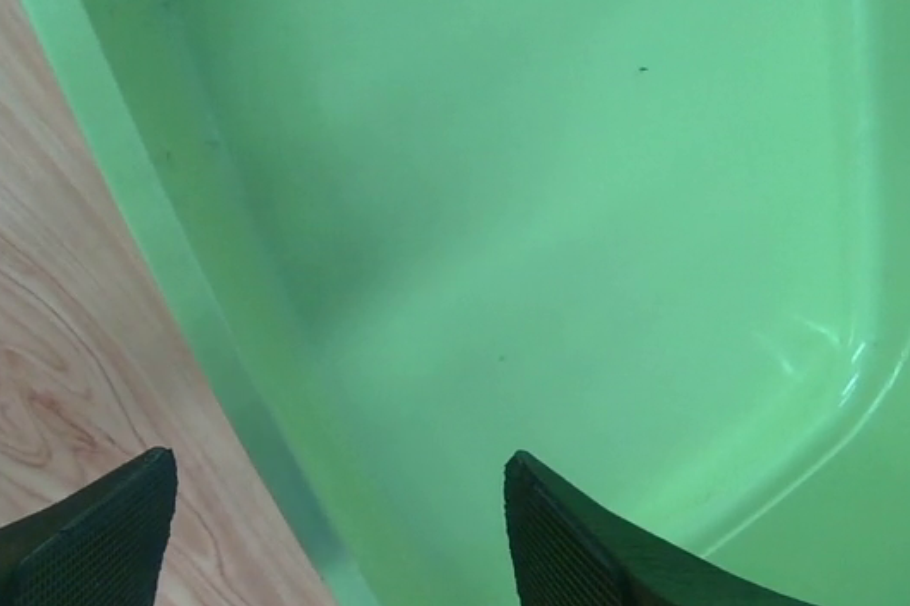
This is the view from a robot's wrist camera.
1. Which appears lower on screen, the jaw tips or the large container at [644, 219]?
the jaw tips
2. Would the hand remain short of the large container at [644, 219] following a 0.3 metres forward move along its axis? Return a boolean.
false
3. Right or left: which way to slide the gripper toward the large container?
right
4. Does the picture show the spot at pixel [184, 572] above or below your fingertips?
below
